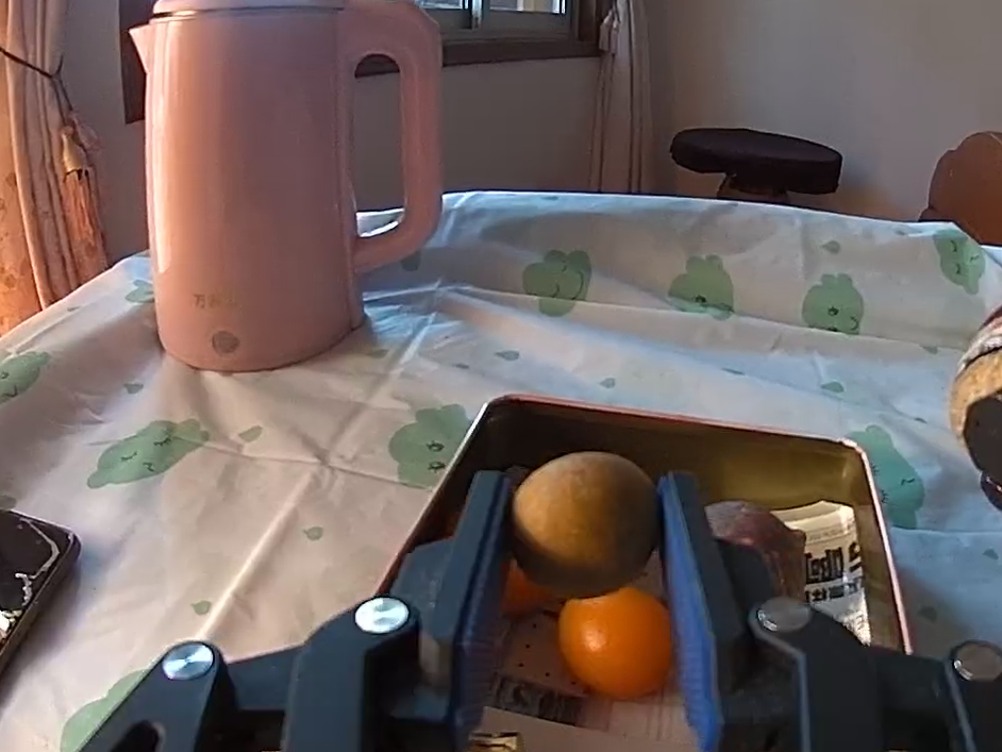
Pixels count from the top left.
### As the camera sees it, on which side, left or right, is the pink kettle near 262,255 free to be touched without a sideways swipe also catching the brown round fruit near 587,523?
left

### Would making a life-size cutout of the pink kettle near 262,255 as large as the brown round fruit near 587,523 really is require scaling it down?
yes

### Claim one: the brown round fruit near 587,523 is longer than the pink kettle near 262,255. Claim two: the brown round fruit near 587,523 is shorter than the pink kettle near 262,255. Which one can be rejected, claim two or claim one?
claim one

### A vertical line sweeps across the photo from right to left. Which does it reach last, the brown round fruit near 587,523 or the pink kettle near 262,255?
the pink kettle

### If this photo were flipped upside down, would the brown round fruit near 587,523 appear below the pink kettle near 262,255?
no

